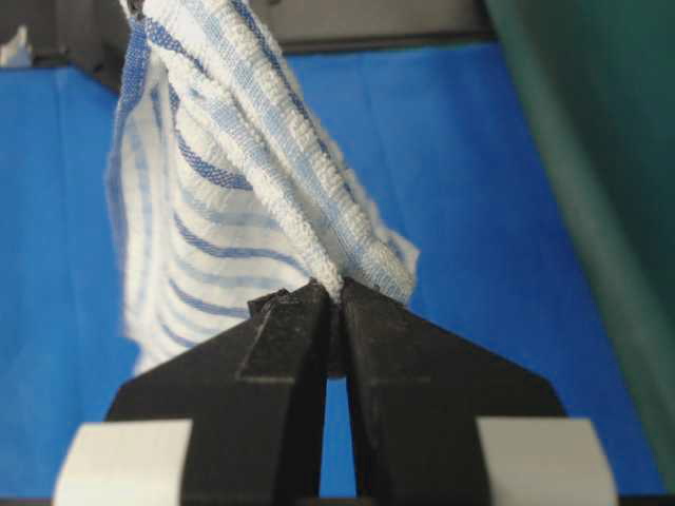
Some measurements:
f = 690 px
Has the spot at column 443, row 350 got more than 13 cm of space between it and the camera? Nope
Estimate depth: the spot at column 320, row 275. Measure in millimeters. 140 mm
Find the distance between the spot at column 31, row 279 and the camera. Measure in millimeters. 526 mm
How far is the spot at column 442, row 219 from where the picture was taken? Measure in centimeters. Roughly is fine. 60 cm
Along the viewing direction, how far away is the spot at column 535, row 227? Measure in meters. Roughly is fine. 0.61 m
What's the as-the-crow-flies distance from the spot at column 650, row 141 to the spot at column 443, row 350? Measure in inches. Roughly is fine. 18 in
